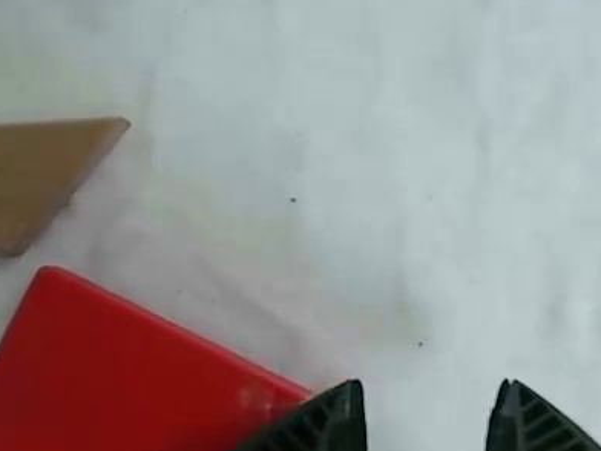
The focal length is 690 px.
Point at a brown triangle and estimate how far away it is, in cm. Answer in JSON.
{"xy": [3, 180], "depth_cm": 14.5}
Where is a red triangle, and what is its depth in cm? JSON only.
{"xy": [101, 405], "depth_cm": 14.2}
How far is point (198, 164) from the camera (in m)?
0.149
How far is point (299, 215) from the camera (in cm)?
15.1
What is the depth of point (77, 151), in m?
0.146
